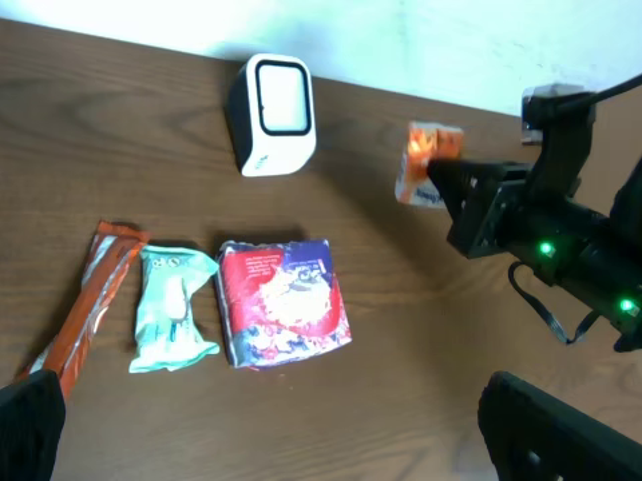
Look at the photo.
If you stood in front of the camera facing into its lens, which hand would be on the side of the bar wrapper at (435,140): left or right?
left

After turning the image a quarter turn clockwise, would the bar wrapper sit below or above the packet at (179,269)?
below

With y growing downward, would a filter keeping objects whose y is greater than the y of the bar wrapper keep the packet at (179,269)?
yes

